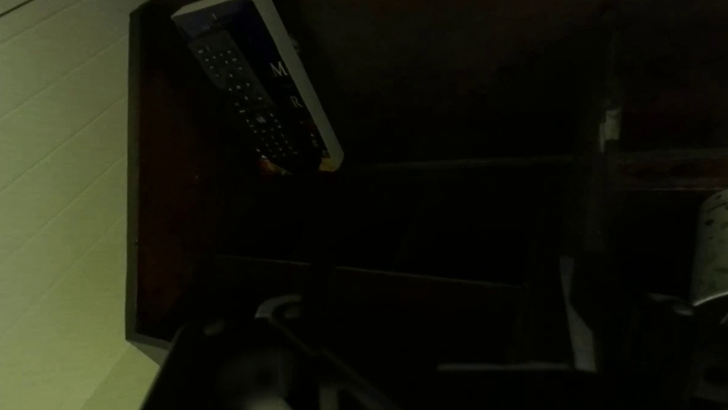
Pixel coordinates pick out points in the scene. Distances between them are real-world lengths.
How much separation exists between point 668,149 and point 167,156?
47.5 cm

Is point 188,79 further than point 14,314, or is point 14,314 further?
point 14,314

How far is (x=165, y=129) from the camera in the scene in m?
0.48

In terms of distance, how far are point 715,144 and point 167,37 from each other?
518 mm

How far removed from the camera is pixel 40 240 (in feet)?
2.47

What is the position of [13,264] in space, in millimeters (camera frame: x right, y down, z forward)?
(-558, 96, 717)

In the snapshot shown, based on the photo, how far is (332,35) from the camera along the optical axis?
0.41m

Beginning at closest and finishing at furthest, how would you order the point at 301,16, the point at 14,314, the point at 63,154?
the point at 301,16 < the point at 14,314 < the point at 63,154

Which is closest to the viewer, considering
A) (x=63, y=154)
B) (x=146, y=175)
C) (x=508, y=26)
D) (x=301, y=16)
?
(x=508, y=26)

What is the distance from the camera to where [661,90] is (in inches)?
12.96

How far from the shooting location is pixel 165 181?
47.9cm

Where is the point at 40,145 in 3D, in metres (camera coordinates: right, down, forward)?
(-0.541, -0.099, 0.756)

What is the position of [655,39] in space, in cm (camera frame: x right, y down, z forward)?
(20.3, -11.5, 30.7)

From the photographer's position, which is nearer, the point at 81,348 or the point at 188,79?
the point at 188,79

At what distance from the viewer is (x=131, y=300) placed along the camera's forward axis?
449 millimetres

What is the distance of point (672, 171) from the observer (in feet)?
1.20

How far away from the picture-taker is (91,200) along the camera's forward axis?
0.82m

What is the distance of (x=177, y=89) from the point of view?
49.1cm

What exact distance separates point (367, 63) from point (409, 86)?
0.145 ft

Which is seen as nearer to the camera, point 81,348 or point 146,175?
point 146,175

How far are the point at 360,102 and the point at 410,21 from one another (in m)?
0.10

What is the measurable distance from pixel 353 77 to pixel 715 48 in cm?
28.4

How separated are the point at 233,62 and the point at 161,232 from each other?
197 millimetres
